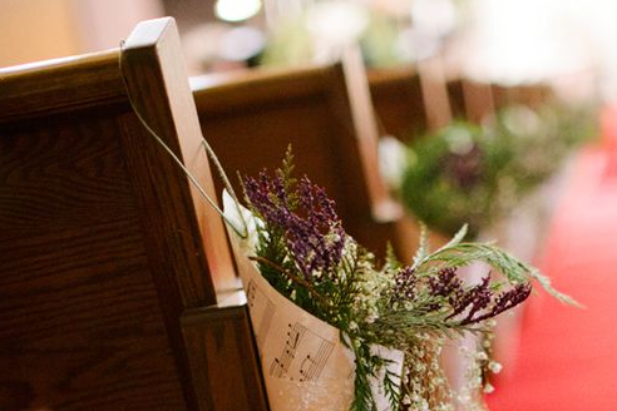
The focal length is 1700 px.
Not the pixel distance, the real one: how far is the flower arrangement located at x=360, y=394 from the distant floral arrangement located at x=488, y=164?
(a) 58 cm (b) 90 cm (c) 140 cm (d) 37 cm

(c)

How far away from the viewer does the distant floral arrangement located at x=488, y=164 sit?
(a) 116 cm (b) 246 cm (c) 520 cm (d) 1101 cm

(b)

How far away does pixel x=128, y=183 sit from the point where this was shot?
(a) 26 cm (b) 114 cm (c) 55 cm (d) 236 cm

(b)

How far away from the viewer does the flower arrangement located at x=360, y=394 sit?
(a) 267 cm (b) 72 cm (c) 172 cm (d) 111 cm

(d)

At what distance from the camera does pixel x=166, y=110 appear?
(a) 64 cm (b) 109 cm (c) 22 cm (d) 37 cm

(b)

